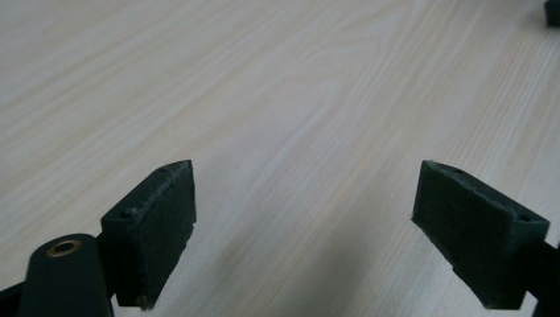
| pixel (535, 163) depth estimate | 15 cm |
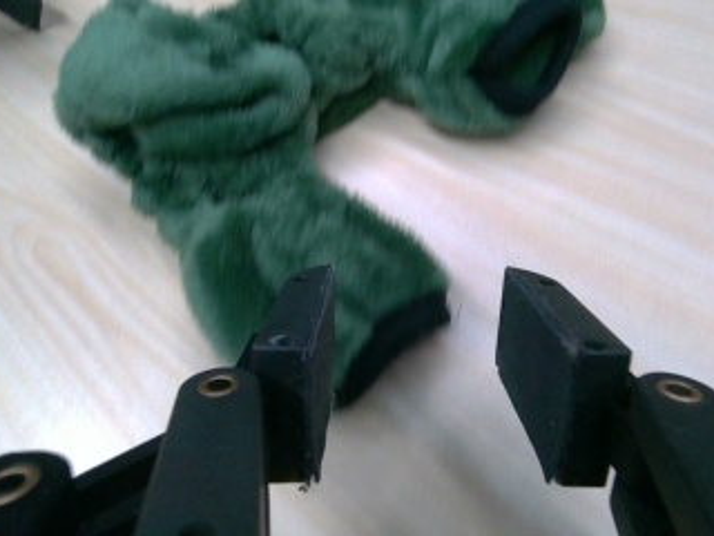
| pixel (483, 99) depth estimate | 18 cm |
